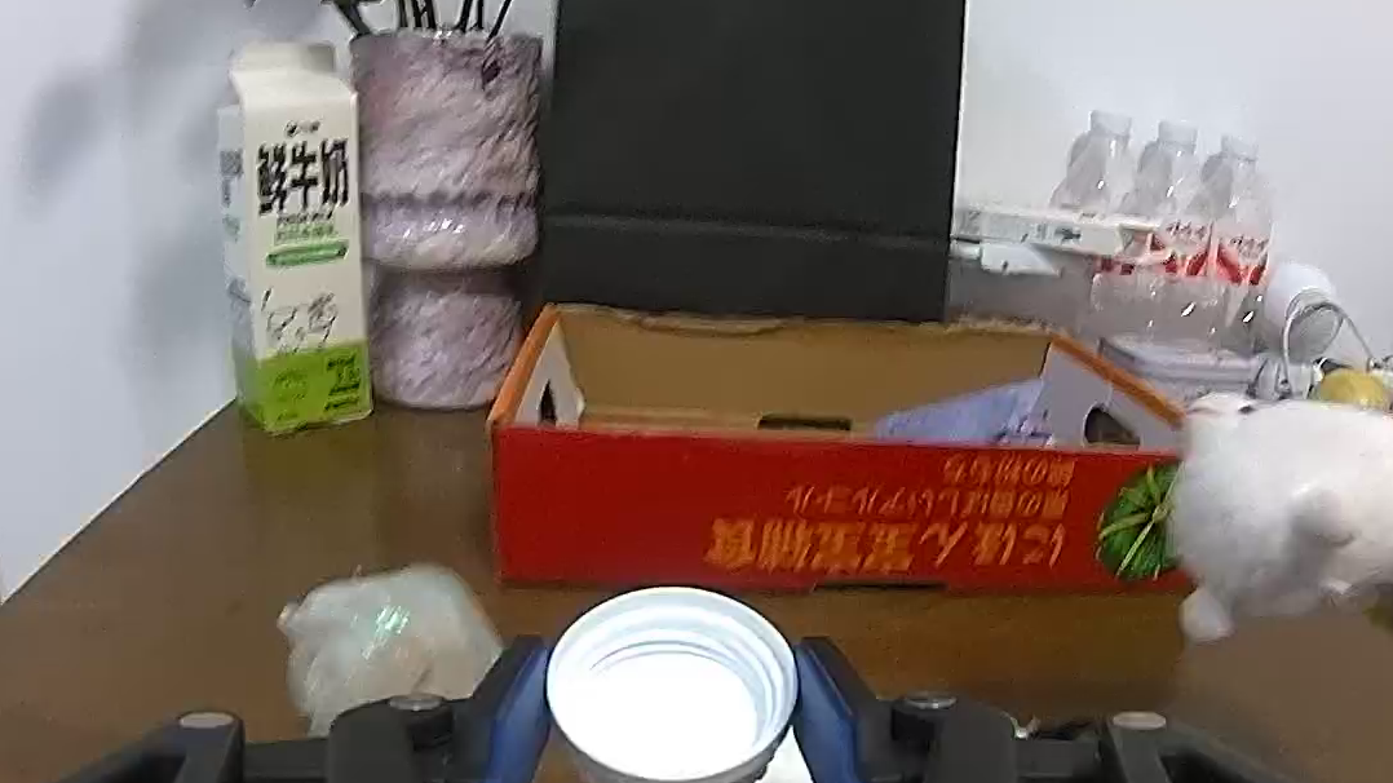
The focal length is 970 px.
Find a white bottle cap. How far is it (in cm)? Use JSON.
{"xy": [671, 690], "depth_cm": 13.4}
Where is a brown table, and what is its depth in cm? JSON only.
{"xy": [138, 597], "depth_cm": 35.3}
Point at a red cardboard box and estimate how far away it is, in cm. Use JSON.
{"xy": [810, 520], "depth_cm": 37.9}
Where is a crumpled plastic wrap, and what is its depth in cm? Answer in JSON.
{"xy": [384, 636], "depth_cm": 25.3}
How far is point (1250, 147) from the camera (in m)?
0.642
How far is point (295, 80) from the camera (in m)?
0.513
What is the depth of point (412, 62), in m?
0.523
